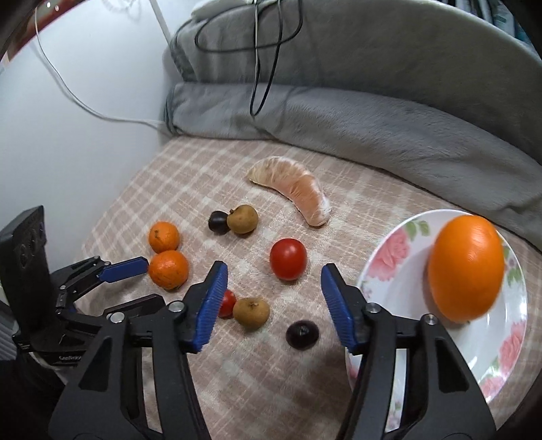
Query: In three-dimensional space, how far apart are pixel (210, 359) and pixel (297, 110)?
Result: Around 27 centimeters.
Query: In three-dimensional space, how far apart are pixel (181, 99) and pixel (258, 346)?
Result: Around 41 centimeters.
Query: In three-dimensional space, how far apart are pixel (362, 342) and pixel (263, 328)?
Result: Around 11 centimeters.
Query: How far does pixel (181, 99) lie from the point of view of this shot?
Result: Around 33 centimeters.
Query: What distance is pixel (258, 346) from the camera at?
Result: Around 14 centimeters.
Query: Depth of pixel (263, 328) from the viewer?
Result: Around 15 centimeters.
